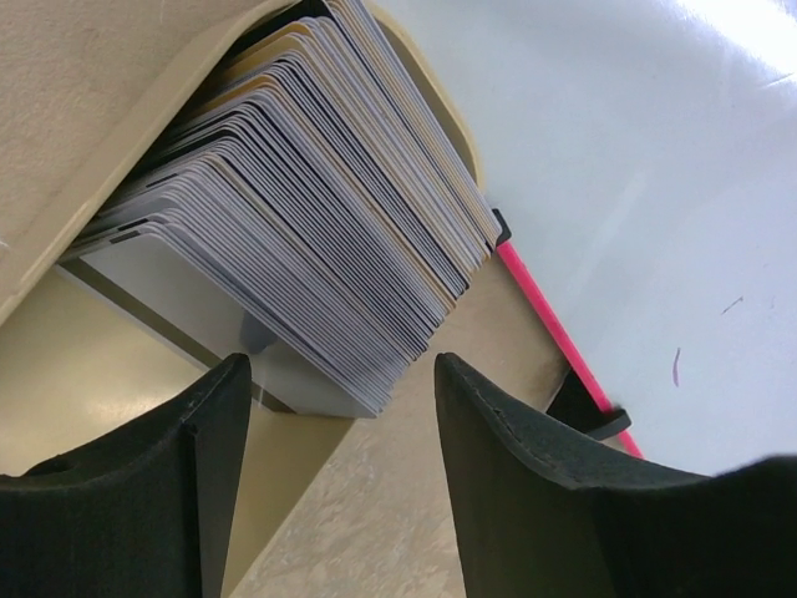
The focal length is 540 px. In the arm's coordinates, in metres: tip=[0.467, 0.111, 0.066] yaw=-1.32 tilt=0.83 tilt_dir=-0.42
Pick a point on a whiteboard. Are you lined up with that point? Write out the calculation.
Whiteboard: at (665, 112)
Where the gripper would land if it went straight down: (341, 363)
Gap right in the image: about 0.112 m
Gap up in the image: about 0.068 m
Image right, in the arm's axes = (cos(yaw), sin(yaw)) = (cos(-1.32), sin(-1.32)) = (0.248, -0.969)
Image up, in the arm's axes = (-sin(yaw), cos(yaw)) = (0.969, 0.248)
Move = gap right * image right + gap up * image up = 0.112 * (0.248, -0.969) + 0.068 * (0.969, 0.248) = (0.094, -0.092) m
Target = tip + move = (0.467, 0.111) + (0.094, -0.092) = (0.561, 0.019) m
Length of the move = sqrt(0.094^2 + (-0.092)^2) = 0.132 m
Lined up (within 0.02 m)? 0.132 >= 0.02, so no
